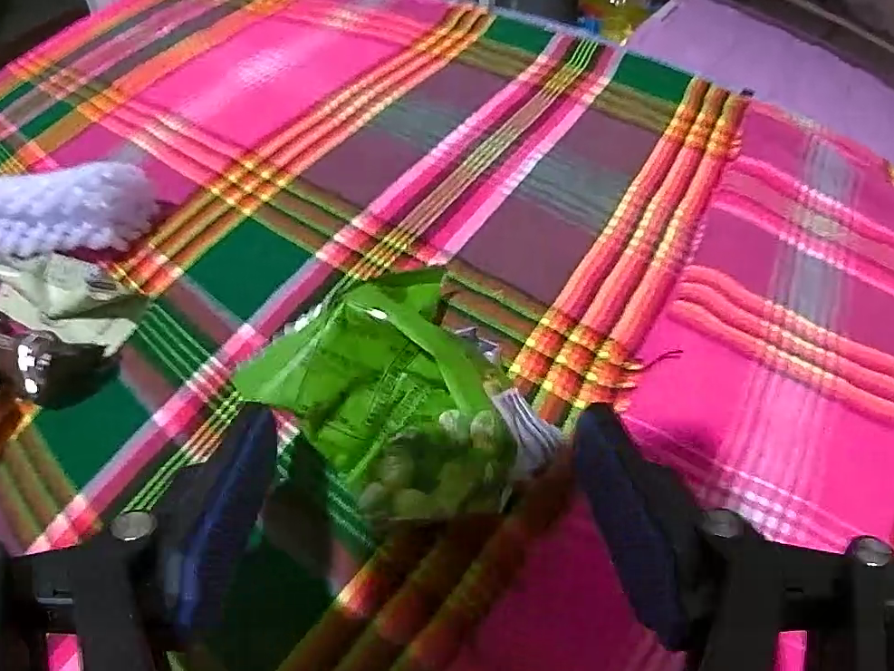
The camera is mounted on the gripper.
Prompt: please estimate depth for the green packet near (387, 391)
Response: About 12.3 cm.

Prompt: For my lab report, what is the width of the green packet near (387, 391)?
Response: About 4.4 cm.

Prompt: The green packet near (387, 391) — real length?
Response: About 6.2 cm.

